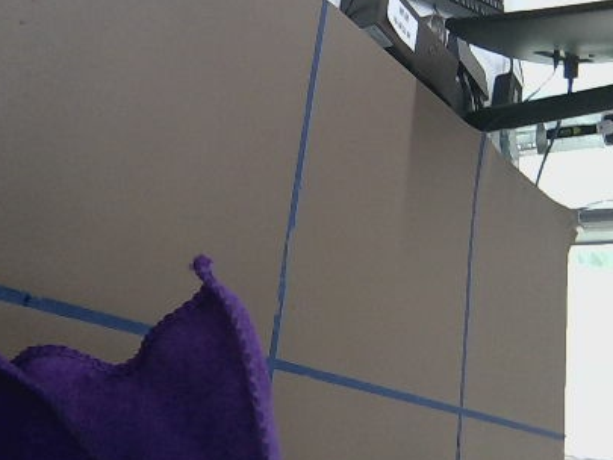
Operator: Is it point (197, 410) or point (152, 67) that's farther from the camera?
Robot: point (152, 67)
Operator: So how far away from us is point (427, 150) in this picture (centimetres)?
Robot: 98.9
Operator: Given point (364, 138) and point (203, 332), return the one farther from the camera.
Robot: point (364, 138)
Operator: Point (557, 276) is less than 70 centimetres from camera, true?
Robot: no
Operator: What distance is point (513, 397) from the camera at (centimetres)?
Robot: 117.3
